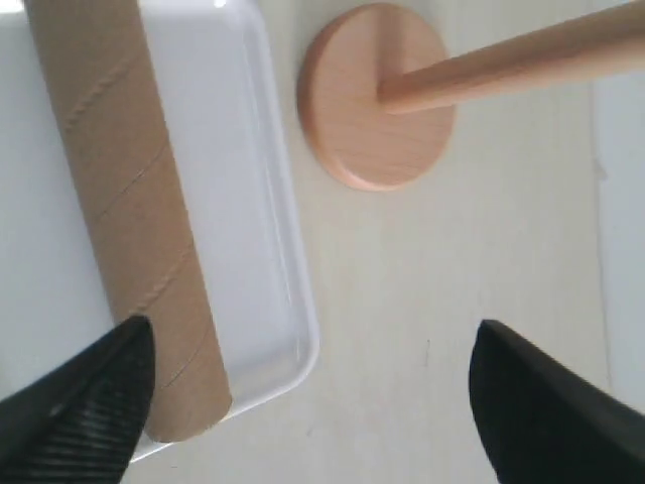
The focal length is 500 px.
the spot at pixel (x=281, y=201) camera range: 334 mm
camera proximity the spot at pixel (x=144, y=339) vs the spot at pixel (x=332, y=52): The spot at pixel (x=144, y=339)
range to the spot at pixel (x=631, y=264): 493 mm
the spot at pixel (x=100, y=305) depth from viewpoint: 286 mm
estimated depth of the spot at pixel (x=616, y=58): 189 mm
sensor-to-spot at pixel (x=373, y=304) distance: 382 mm
